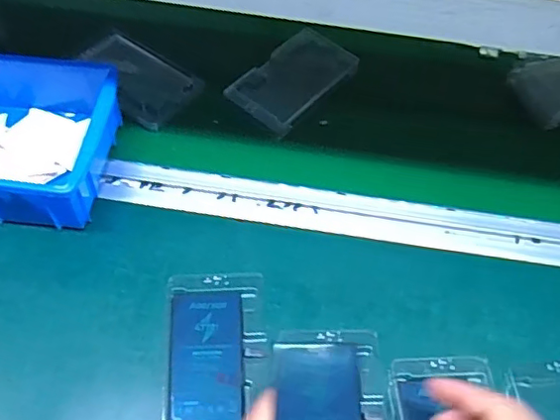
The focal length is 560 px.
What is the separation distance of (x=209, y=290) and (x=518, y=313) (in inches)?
9.56

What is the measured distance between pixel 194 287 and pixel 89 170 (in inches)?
4.78

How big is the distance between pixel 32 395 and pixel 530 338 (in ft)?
1.200

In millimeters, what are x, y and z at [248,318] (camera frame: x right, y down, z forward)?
(-23, 80, 413)

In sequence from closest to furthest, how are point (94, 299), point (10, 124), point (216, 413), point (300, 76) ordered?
point (216, 413)
point (94, 299)
point (10, 124)
point (300, 76)

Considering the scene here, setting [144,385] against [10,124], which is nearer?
[144,385]

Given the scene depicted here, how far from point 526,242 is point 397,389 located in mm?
184

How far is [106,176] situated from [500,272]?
0.345 meters

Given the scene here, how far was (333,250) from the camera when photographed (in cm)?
46.2

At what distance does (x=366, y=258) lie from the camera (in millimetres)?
459

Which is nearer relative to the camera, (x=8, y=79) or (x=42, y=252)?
(x=42, y=252)

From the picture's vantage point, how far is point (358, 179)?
56.4 centimetres

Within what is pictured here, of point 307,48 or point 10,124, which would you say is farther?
point 307,48

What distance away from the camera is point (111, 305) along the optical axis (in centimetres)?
42.2

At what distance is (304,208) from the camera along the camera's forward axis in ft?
1.589

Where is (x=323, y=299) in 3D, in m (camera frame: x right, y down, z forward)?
(0.034, 0.069, 0.430)

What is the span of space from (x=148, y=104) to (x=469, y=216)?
0.309m

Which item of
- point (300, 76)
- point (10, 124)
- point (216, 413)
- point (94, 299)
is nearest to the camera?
point (216, 413)

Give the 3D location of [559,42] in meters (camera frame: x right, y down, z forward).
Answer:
(0.165, -0.099, 0.329)

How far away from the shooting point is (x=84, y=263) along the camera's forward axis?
0.440 m

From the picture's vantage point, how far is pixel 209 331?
0.405 meters

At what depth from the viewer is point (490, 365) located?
0.407 m

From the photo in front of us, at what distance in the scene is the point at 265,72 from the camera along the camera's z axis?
1.825 ft
